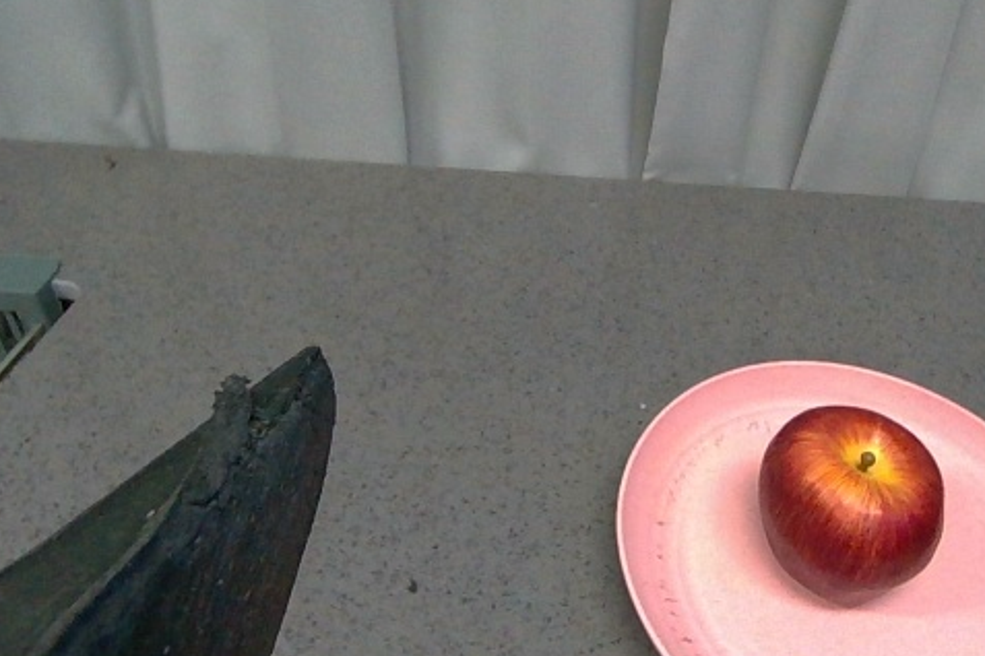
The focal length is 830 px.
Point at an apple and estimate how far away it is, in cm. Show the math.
Location: (849, 500)
Edge pixels: (851, 407), (851, 605)
Span in pixels = 605 - 407 = 198 px
Physical span ≈ 8.5 cm
Distance from the camera = focal length · physical span / span in pixels = 830 · 8.5 / 198 = 35.6 cm
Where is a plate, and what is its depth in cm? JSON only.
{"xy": [696, 547], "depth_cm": 39.3}
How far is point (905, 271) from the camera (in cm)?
61.6
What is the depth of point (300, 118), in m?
0.681
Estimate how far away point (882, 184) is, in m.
0.696
